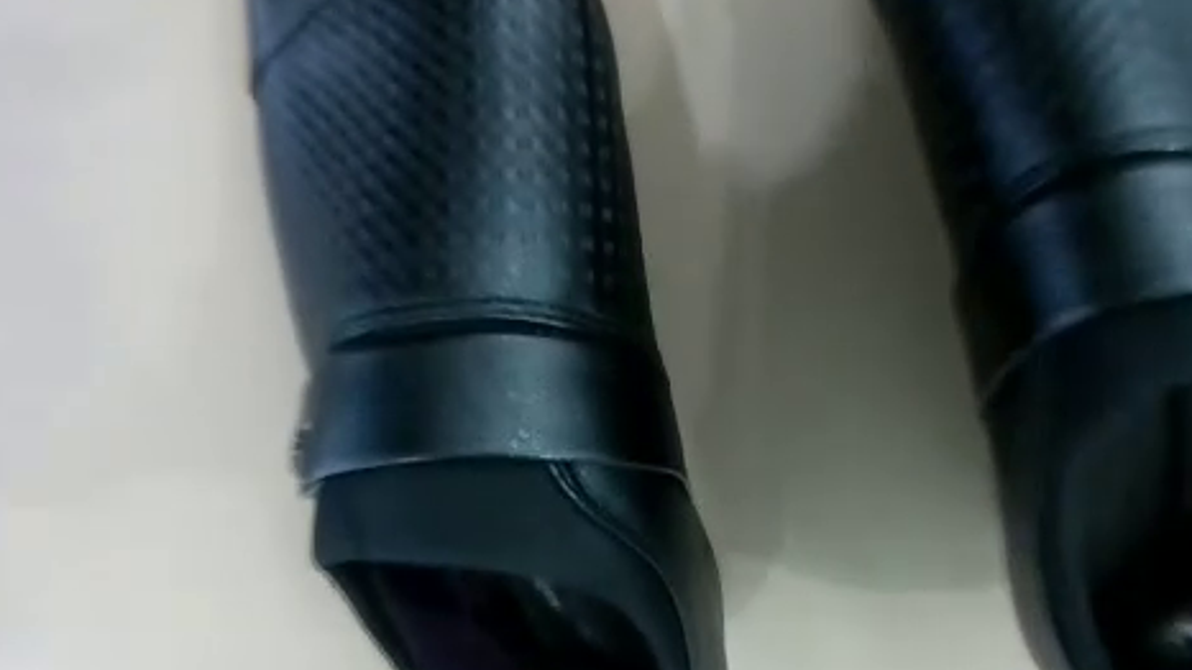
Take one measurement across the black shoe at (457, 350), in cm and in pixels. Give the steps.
Actual size ≈ 6.6 cm
Edges: (313, 379), (649, 313)
Size in pixels = √((649 - 313)² + (379 - 313)²) = 342 px
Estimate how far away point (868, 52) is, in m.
0.197
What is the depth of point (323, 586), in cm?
28.7
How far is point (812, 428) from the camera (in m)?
0.245
